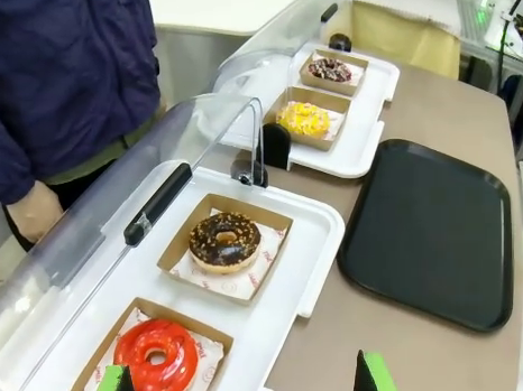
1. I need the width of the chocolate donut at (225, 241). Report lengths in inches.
approx. 3.7 in
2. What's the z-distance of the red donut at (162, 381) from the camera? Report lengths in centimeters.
approx. 39.6 cm
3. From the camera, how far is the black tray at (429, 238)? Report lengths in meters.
approx. 0.545 m
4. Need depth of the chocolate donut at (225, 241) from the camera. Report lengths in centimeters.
approx. 52.2 cm
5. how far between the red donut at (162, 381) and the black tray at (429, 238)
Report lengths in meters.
approx. 0.427 m
